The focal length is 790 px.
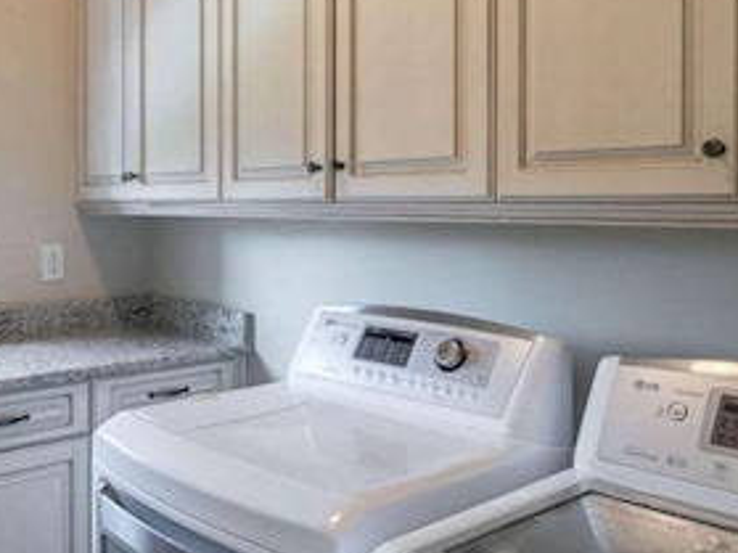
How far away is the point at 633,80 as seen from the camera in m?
1.28

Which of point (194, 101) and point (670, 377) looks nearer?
point (670, 377)

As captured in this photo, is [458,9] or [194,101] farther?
[194,101]

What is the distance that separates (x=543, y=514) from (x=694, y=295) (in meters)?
0.60

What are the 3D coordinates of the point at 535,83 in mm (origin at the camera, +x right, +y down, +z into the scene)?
(285, -341, 1405)

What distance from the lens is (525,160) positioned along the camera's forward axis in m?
1.44

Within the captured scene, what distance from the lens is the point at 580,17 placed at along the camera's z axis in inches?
52.5

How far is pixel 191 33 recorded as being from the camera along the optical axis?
2.10 m

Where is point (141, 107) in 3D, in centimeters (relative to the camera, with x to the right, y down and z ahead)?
(-69, -51, 230)

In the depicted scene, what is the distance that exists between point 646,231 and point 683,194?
1.21ft

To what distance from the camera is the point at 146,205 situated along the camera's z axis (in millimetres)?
2326

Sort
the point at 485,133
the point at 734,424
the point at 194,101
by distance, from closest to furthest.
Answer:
1. the point at 734,424
2. the point at 485,133
3. the point at 194,101

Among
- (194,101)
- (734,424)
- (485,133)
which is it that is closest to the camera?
(734,424)

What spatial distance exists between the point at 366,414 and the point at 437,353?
194 millimetres

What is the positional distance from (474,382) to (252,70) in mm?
950

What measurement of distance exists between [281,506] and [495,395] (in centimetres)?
51

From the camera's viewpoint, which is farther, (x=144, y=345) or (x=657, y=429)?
(x=144, y=345)

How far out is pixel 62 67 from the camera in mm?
2564

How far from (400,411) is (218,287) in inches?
45.2

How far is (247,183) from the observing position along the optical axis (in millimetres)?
1989

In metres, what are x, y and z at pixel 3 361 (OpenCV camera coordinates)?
(-1.03, 0.24, 2.15)

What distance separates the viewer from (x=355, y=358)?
1761mm

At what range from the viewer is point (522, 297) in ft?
5.96
